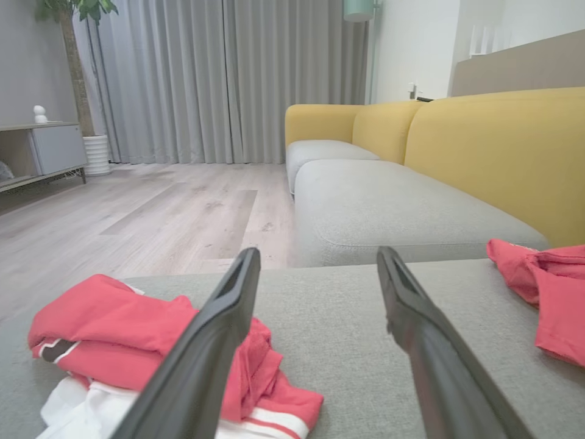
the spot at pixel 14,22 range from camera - 7.5 feet
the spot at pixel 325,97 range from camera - 11.3 feet
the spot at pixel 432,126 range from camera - 4.3 feet
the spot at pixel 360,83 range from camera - 11.2 feet
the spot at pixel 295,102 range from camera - 11.3 feet
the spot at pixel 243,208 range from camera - 6.3 feet
